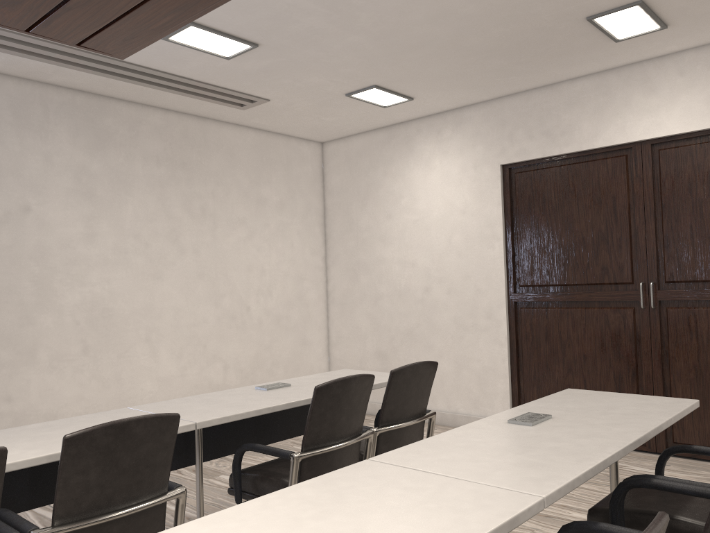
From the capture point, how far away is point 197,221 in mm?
5595

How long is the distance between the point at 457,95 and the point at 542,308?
1.95 metres

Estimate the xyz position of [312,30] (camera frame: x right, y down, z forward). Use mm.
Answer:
(-268, -1480, 3862)

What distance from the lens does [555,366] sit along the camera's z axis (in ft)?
16.7

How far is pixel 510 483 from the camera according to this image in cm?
162

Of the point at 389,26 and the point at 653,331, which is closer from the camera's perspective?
the point at 389,26

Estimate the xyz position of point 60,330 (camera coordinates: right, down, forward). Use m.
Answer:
(-2.22, 0.48, 4.65)

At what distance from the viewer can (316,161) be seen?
6767 mm

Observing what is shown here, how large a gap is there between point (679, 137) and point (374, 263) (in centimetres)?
299

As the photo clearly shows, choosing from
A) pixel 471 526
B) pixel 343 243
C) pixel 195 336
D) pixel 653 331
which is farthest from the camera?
pixel 343 243

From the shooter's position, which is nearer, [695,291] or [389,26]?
[389,26]

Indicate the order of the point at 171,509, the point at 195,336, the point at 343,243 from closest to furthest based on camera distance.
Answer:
the point at 171,509
the point at 195,336
the point at 343,243

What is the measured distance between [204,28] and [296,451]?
3229 mm

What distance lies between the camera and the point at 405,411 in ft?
9.92

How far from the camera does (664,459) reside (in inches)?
97.0

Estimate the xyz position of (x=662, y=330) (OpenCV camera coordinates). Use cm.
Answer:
(228, 47, 456)

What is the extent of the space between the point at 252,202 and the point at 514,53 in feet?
9.46

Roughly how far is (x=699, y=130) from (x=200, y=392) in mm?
4514

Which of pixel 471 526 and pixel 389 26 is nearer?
pixel 471 526

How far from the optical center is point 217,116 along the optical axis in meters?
5.67

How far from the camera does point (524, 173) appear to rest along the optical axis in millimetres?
5276

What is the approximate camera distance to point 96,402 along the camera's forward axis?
4824mm

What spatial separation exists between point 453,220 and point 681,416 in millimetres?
3458
